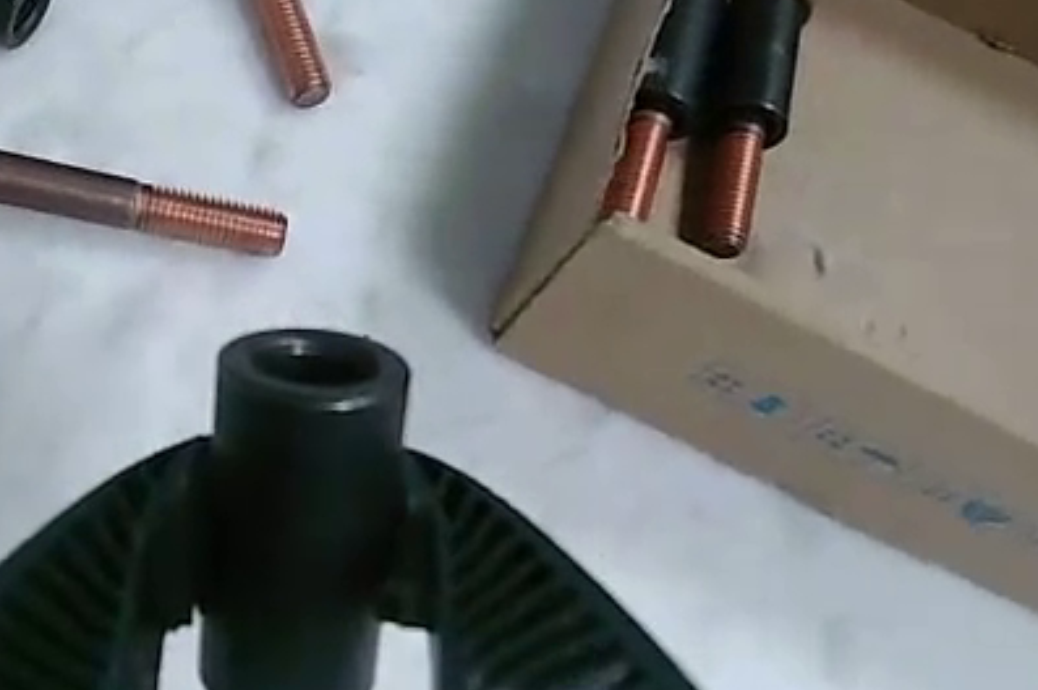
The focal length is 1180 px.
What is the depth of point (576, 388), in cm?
22.5
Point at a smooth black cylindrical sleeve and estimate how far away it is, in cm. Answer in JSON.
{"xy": [296, 594], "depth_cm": 12.1}
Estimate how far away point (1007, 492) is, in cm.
19.7
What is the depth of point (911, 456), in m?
0.199
